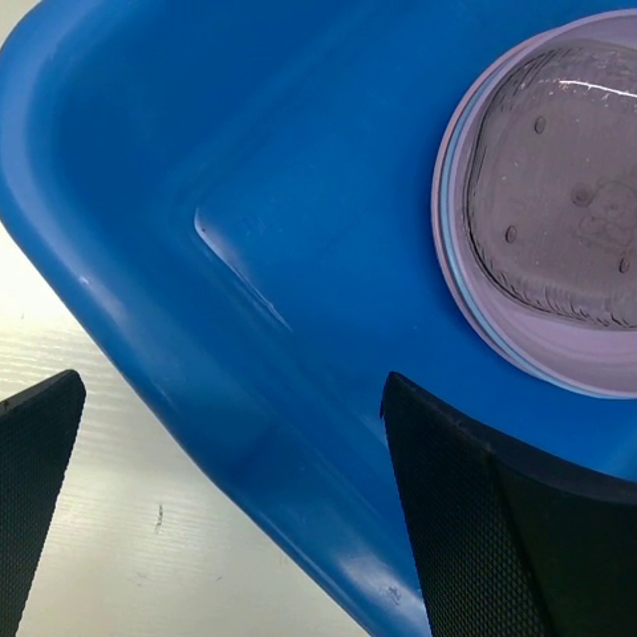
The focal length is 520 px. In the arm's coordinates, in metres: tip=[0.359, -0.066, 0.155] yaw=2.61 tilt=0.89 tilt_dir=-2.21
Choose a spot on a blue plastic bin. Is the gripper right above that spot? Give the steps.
Blue plastic bin: pixel (207, 166)
Where the gripper would land: (229, 381)
Gap right in the image: about -0.001 m
Gap up in the image: about 0.102 m
Image right, in the arm's axes = (cos(yaw), sin(yaw)) = (cos(2.61), sin(2.61)) = (-0.862, 0.507)
Image up, in the arm's axes = (-sin(yaw), cos(yaw)) = (-0.507, -0.862)
Move = gap right * image right + gap up * image up = -0.001 * (-0.862, 0.507) + 0.102 * (-0.507, -0.862) = (-0.051, -0.088) m
New position = tip + move = (0.359, -0.066) + (-0.051, -0.088) = (0.308, -0.154) m
Distance to move = sqrt((-0.051)^2 + (-0.088)^2) = 0.102 m
Lined up (within 0.02 m)? 0.102 >= 0.02, so no
